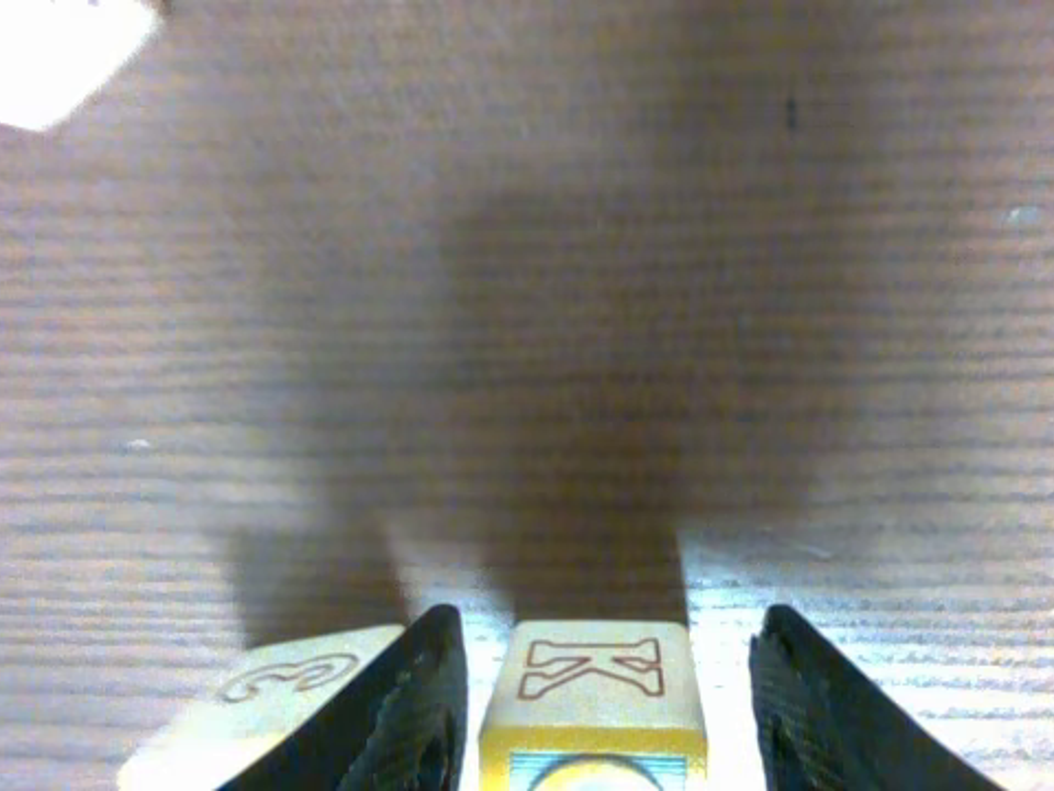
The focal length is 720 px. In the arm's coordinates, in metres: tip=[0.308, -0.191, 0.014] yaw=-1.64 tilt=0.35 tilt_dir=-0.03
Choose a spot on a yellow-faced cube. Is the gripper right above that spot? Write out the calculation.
Yellow-faced cube: pixel (593, 721)
Going straight down, the gripper lands at: (596, 611)
Gap right in the image ≈ 0.000 m
Gap up in the image ≈ -0.005 m
Image right, in the arm's axes = (cos(yaw), sin(yaw)) = (cos(-1.64), sin(-1.64)) = (-0.069, -0.998)
Image up, in the arm's axes = (-sin(yaw), cos(yaw)) = (0.998, -0.069)
Move = gap right · image right + gap up · image up = 0.000 · (-0.069, -0.998) + (-0.005) · (0.998, -0.069) = (-0.005, 0.000) m
New position = tip + move = (0.308, -0.191) + (-0.005, 0.000) = (0.303, -0.191) m
Length of the move = √((-0.005)² + 0.000²) = 0.005 m
Lined up (within 0.02 m)? 0.005 < 0.02, so yes
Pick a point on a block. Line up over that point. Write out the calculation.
Block: pixel (5, 62)
Going straight down, the gripper lands at: (596, 611)
Gap right in the image ≈ -0.082 m
Gap up in the image ≈ 0.079 m
Image right, in the arm's axes = (cos(yaw), sin(yaw)) = (cos(-1.64), sin(-1.64)) = (-0.069, -0.998)
Image up, in the arm's axes = (-sin(yaw), cos(yaw)) = (0.998, -0.069)
Move = gap right · image right + gap up · image up = -0.082 · (-0.069, -0.998) + 0.079 · (0.998, -0.069) = (0.084, 0.076) m
New position = tip + move = (0.308, -0.191) + (0.084, 0.076) = (0.392, -0.115) m
Length of the move = √(0.084² + 0.076²) = 0.113 m
Lined up before the move (within 0.02 m)? 0.113 ≥ 0.02, so no
